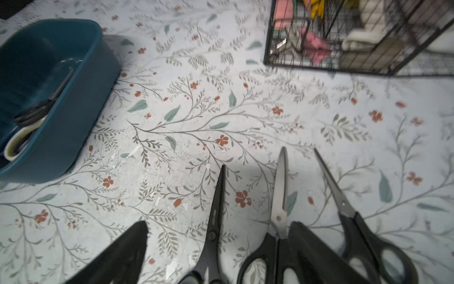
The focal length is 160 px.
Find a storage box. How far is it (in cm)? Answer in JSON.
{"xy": [81, 81], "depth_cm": 21.7}
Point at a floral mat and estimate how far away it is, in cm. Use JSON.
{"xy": [196, 110], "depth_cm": 24.8}
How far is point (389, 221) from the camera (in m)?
0.169
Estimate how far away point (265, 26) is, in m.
0.307
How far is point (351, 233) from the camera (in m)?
0.163
